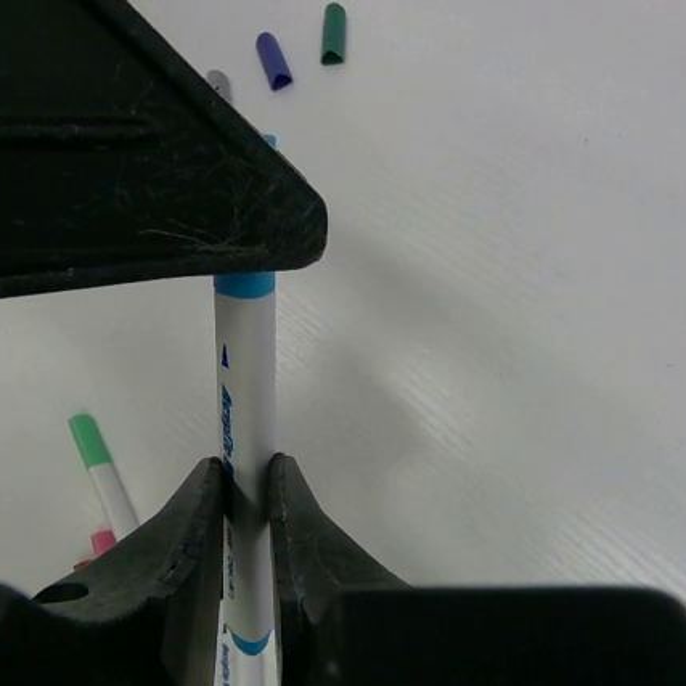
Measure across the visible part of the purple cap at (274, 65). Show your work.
Physical size: about 3.3 cm
Edges: (262, 32), (283, 87)
Size in pixels = sqrt((283 - 262)^2 + (87 - 32)^2) = 59 px
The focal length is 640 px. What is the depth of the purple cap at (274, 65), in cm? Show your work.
Depth = focal length * physical size / size in pixels = 640 * 3.3 / 59 = 35.8 cm
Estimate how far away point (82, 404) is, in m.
0.34
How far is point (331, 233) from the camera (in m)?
0.32
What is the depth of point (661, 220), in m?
0.28
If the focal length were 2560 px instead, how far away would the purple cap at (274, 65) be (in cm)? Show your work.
Depth = focal length * physical size / size in pixels = 2560 * 3.3 / 59 = 143.2 cm
